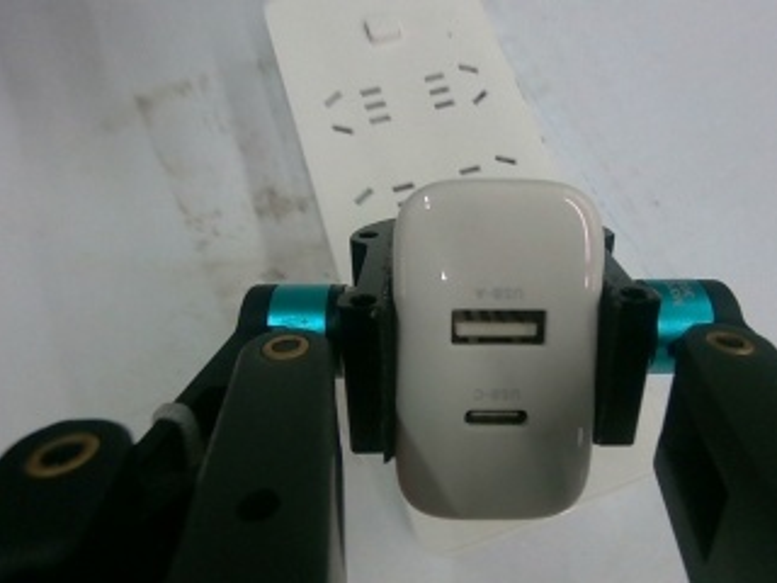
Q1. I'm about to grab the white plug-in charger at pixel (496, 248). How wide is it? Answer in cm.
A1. Approx. 3.4 cm.

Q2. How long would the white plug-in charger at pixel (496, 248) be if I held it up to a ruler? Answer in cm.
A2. Approx. 6.1 cm.

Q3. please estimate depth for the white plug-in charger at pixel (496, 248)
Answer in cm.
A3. Approx. 9.1 cm.

